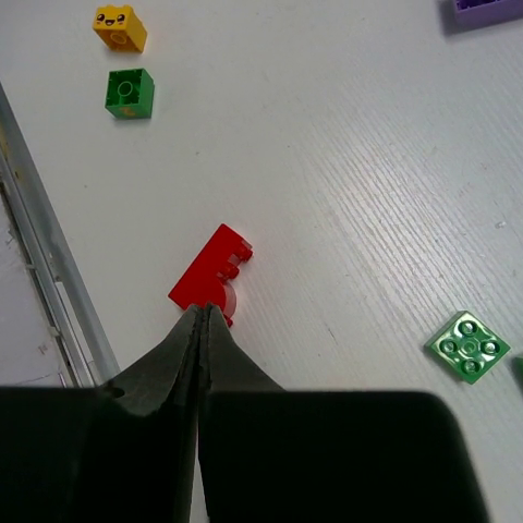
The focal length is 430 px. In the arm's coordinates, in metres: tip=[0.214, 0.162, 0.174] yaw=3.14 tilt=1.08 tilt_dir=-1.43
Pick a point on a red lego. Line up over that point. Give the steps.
Red lego: at (204, 283)
Where the gripper would land: (272, 330)
Offset right in the picture: about -0.042 m
Offset up in the picture: about 0.030 m
Picture right, in the arm's axes = (cos(yaw), sin(yaw)) = (cos(3.14), sin(3.14)) = (-1.000, 0.002)
Picture up, in the arm's axes = (-sin(yaw), cos(yaw)) = (-0.002, -1.000)
Move = offset right * picture right + offset up * picture up = -0.042 * (-1.000, 0.002) + 0.030 * (-0.002, -1.000) = (0.042, -0.030) m
Goal = tip + move = (0.214, 0.162) + (0.042, -0.030) = (0.256, 0.132) m
Length of the move = sqrt(0.042^2 + (-0.030)^2) = 0.052 m
Lined up before the move (within 0.02 m)? 0.052 >= 0.02, so no
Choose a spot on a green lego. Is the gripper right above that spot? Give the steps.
Green lego: at (465, 342)
Where the gripper would land: (272, 330)
Offset right in the picture: about 0.119 m
Offset up in the picture: about -0.009 m
Picture right, in the arm's axes = (cos(yaw), sin(yaw)) = (cos(3.14), sin(3.14)) = (-1.000, 0.002)
Picture up, in the arm's axes = (-sin(yaw), cos(yaw)) = (-0.002, -1.000)
Move = offset right * picture right + offset up * picture up = 0.119 * (-1.000, 0.002) + (-0.009) * (-0.002, -1.000) = (-0.119, 0.009) m
Goal = tip + move = (0.214, 0.162) + (-0.119, 0.009) = (0.095, 0.171) m
Length of the move = sqrt((-0.119)^2 + 0.009^2) = 0.119 m
Lined up (within 0.02 m)? 0.119 >= 0.02, so no
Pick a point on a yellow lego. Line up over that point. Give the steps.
Yellow lego: at (119, 27)
Where the gripper would land: (272, 330)
Offset right in the picture: about -0.114 m
Offset up in the picture: about 0.239 m
Picture right, in the arm's axes = (cos(yaw), sin(yaw)) = (cos(3.14), sin(3.14)) = (-1.000, 0.002)
Picture up, in the arm's axes = (-sin(yaw), cos(yaw)) = (-0.002, -1.000)
Move = offset right * picture right + offset up * picture up = -0.114 * (-1.000, 0.002) + 0.239 * (-0.002, -1.000) = (0.114, -0.239) m
Goal = tip + move = (0.214, 0.162) + (0.114, -0.239) = (0.328, -0.077) m
Length of the move = sqrt(0.114^2 + (-0.239)^2) = 0.265 m
Lined up before the move (within 0.02 m)? 0.265 >= 0.02, so no
